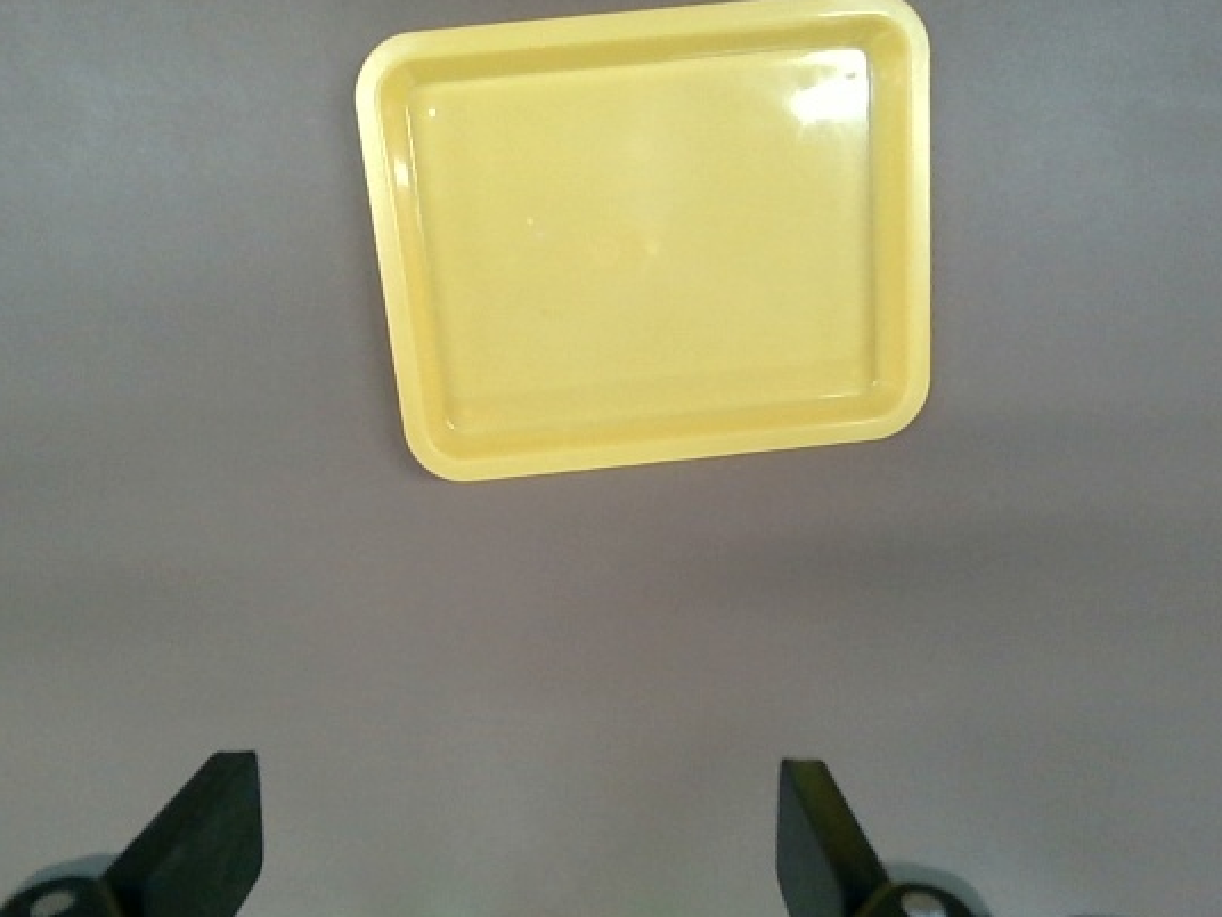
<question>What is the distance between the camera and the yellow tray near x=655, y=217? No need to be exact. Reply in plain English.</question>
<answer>Looking through the camera, the yellow tray near x=655, y=217 is about 55 cm away.</answer>
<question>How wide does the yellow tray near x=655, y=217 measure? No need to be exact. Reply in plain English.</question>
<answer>The true width of the yellow tray near x=655, y=217 is 33 cm.</answer>
